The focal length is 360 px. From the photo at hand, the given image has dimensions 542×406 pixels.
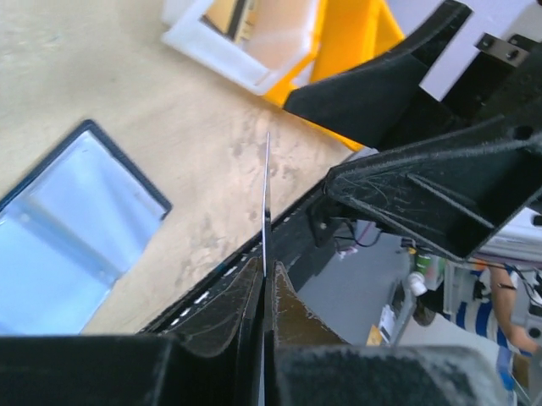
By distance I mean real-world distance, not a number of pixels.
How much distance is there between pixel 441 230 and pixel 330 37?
0.367 meters

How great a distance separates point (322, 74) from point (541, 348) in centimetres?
76.0

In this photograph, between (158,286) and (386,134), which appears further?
(158,286)

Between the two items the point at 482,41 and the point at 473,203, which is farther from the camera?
the point at 482,41

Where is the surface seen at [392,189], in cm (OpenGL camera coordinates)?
(5.4, 0.6, -15.9)

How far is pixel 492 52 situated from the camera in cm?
20.0

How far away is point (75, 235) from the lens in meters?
0.266

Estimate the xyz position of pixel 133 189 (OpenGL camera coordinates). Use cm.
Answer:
(-11.2, 1.1, -30.0)

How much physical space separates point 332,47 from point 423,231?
36.0 cm

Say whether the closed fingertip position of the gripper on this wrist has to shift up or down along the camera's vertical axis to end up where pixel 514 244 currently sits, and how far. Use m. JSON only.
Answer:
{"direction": "down", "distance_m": 0.028}

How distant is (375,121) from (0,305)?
0.878 ft

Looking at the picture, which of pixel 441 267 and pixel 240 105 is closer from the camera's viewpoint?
pixel 240 105

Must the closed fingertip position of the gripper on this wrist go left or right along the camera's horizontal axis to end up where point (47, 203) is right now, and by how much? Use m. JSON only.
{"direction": "left", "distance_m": 0.149}

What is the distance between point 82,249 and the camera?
0.271m

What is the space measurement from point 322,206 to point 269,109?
0.175 metres

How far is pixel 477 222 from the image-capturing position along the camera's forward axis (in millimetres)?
168

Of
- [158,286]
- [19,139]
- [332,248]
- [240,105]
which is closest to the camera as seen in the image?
[19,139]

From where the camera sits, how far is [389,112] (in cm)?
23.4

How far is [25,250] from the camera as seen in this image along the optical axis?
0.242 m

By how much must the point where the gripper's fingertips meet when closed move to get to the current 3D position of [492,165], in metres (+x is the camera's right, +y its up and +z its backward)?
(0.100, 0.042, -0.008)

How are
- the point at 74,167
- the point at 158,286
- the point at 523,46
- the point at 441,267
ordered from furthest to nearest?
the point at 441,267
the point at 158,286
the point at 74,167
the point at 523,46

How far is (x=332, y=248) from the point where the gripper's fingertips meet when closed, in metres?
0.454

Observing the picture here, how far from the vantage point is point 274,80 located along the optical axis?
1.185 ft

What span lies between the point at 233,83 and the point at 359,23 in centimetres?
18.7

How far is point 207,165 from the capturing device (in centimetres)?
36.7

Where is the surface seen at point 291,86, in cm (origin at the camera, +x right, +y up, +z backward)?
(2.2, 12.2, -38.1)

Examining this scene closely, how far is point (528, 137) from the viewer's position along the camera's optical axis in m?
0.141
